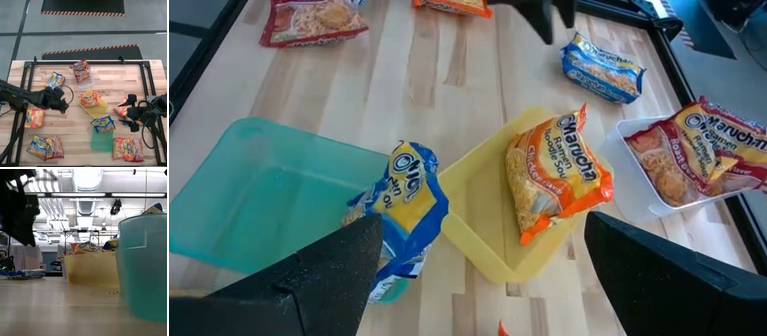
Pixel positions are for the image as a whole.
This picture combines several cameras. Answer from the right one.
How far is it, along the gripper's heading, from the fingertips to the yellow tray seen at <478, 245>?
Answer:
17.8 cm.
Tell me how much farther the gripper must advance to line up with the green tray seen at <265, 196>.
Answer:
That'd be 19.4 cm.
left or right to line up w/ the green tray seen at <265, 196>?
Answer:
Pretty sure it's left.
